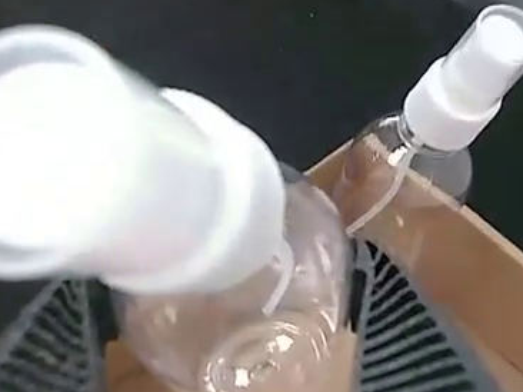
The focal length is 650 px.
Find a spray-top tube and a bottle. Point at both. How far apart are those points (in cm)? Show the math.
Spray-top tube: pixel (455, 100), depth ~ 18.2 cm
Bottle: pixel (55, 166), depth ~ 6.4 cm
Gap in the image plane ~ 7.6 cm
Depth gap = 18.2 - 6.4 = 11.8 cm
Distance = sqrt(gap in the image plane**2 + depth gap**2) = sqrt(7.6**2 + 11.8**2) = 14.0 cm
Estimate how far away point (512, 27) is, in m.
0.162
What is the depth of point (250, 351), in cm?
11.0
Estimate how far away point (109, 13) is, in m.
0.373
